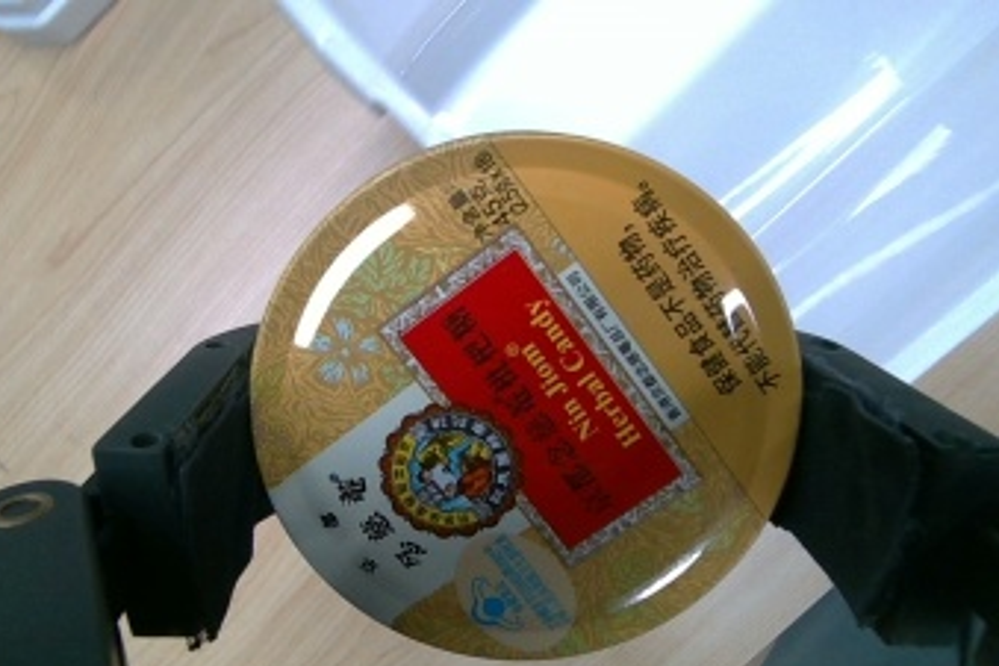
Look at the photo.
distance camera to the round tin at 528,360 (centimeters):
6.9
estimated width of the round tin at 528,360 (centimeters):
6.1
